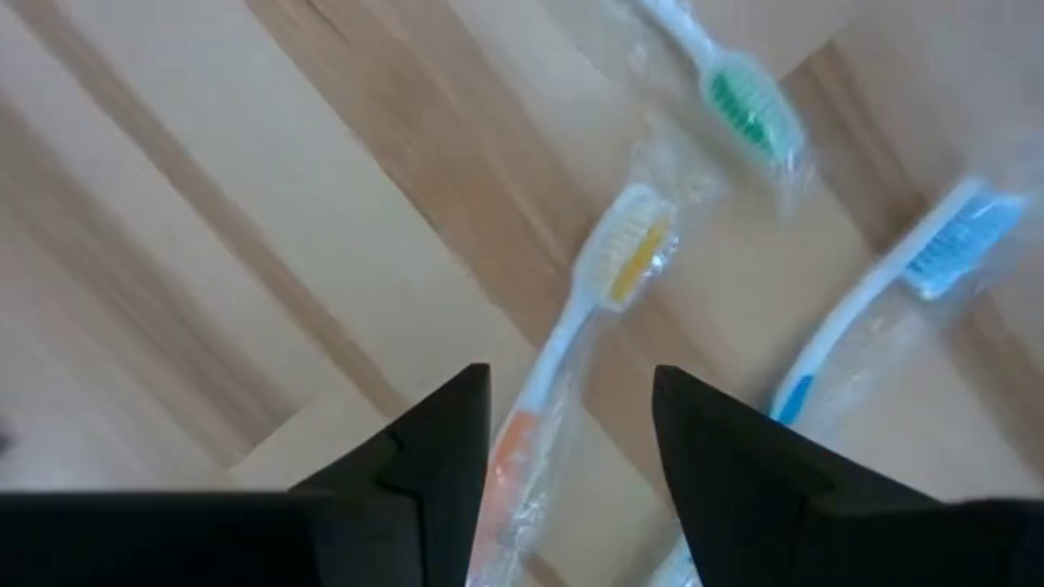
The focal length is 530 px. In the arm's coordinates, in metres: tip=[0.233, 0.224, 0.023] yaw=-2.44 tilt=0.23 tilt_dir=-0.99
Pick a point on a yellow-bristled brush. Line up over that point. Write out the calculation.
Yellow-bristled brush: pixel (575, 333)
Where the gripper would land: (558, 352)
Error right in the picture ≈ 0.004 m
Error up in the picture ≈ 0.005 m
Picture right, in the arm's axes = (cos(yaw), sin(yaw)) = (cos(-2.44), sin(-2.44)) = (-0.764, -0.645)
Picture up, in the arm's axes = (-sin(yaw), cos(yaw)) = (0.645, -0.764)
Move = error right × picture right + error up × picture up = 0.004 × (-0.764, -0.645) + 0.005 × (0.645, -0.764) = (0.000, -0.006) m
New position = tip + move = (0.233, 0.224) + (0.000, -0.006) = (0.233, 0.218) m
Distance to move = √(0.000² + (-0.006)²) = 0.006 m
Lined up before the move (within 0.02 m)? 0.006 < 0.02, so yes
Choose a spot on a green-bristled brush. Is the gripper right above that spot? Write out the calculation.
Green-bristled brush: pixel (738, 95)
Where the gripper would land: (558, 352)
Error right in the picture ≈ 0.042 m
Error up in the picture ≈ 0.063 m
Picture right, in the arm's axes = (cos(yaw), sin(yaw)) = (cos(-2.44), sin(-2.44)) = (-0.764, -0.645)
Picture up, in the arm's axes = (-sin(yaw), cos(yaw)) = (0.645, -0.764)
Move = error right × picture right + error up × picture up = 0.042 × (-0.764, -0.645) + 0.063 × (0.645, -0.764) = (0.009, -0.075) m
New position = tip + move = (0.233, 0.224) + (0.009, -0.075) = (0.242, 0.149) m
Distance to move = √(0.009² + (-0.075)²) = 0.076 m
Lined up (within 0.02 m)? 0.076 ≥ 0.02, so no
